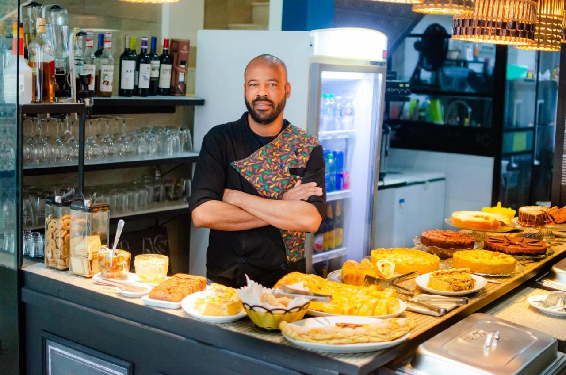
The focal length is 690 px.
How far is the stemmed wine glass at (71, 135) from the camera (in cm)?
418.8
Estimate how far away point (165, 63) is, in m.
4.82
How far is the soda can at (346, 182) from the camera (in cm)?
518.8
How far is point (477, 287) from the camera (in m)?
2.82
